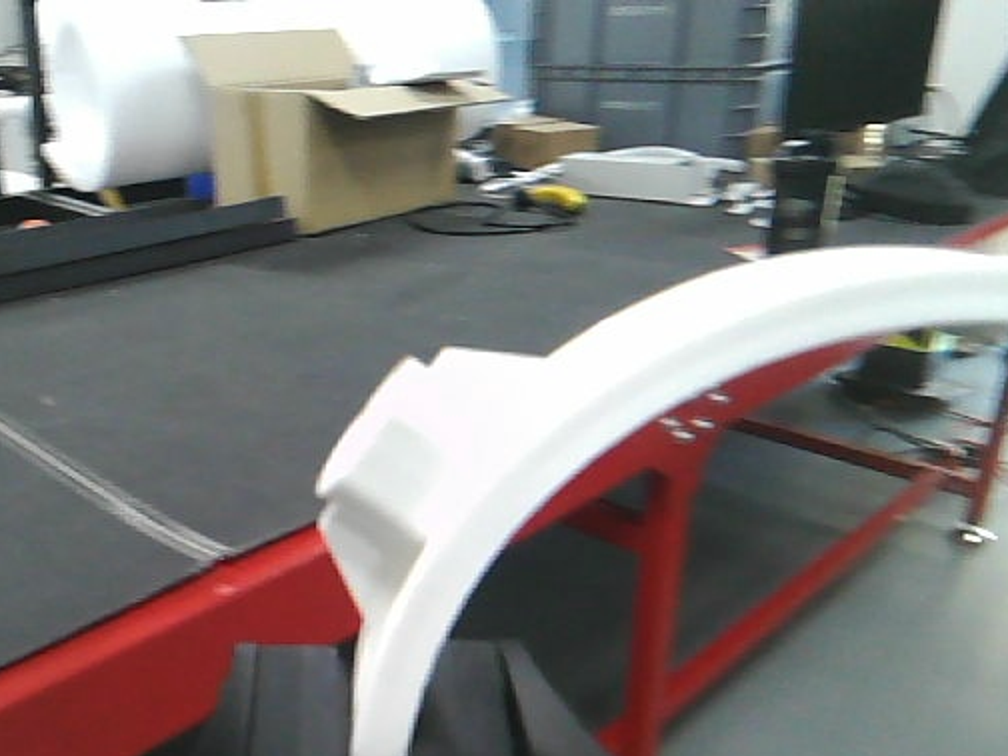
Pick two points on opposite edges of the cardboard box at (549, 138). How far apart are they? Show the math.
Real size ≈ 27.1 cm
Opposite edges: (497, 151), (596, 127)
Size in the image = √((596 - 497)² + (151 - 127)²) = 102 px
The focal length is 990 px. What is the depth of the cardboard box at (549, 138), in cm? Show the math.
Distance from the camera = focal length · real size / size in the image = 990 · 27.1 / 102 = 263.0 cm
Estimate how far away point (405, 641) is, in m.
0.095
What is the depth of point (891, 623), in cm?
224.1
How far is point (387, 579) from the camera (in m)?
0.106
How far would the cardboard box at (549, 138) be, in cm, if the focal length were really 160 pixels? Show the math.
Distance from the camera = focal length · real size / size in the image = 160 · 27.1 / 102 = 42.5 cm
